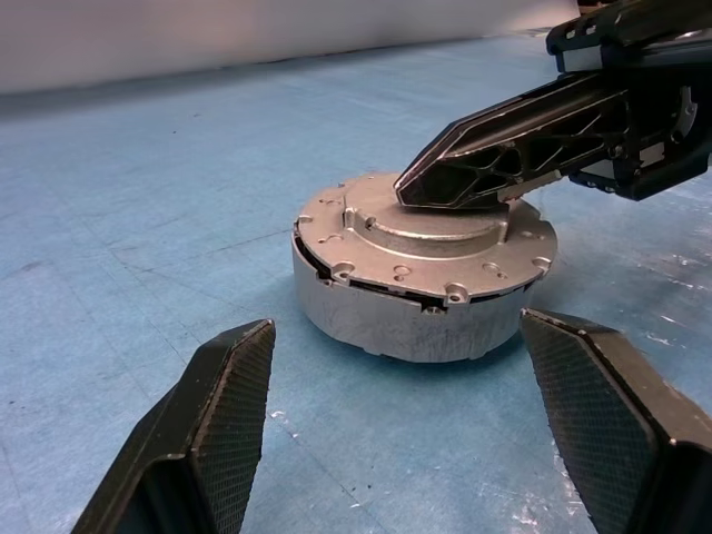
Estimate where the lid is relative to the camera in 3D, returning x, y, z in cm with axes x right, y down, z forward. (2.2, -1.0, 13.7)
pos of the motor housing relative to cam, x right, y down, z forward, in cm (1.6, 1.3, 12.8)
